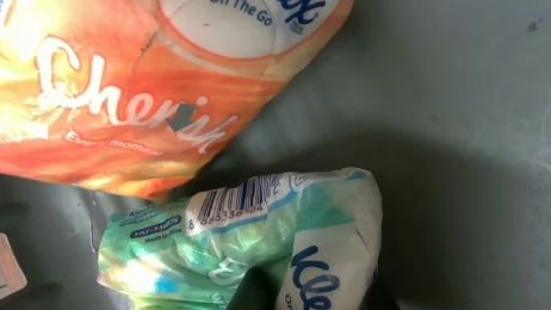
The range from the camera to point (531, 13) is 7.7 cm.
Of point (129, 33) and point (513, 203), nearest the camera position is point (129, 33).
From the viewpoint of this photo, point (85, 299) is 13.1 cm away.
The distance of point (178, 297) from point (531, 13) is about 10.4 cm.
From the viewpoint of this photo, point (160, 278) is 9.9 cm away.
